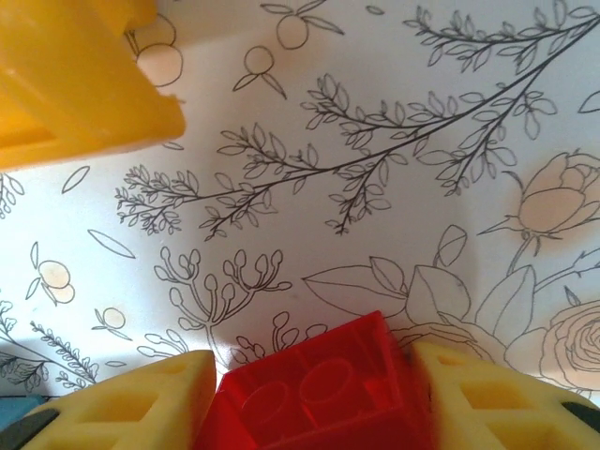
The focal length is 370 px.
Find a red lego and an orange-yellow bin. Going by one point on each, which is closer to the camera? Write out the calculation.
Red lego: at (328, 395), depth ≈ 8.2 cm
Orange-yellow bin: at (76, 84), depth ≈ 4.5 cm
Compare the depths: 4.5 < 8.2
Closer: orange-yellow bin
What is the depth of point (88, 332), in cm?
10.7
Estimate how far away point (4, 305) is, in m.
0.108
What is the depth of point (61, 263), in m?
0.101
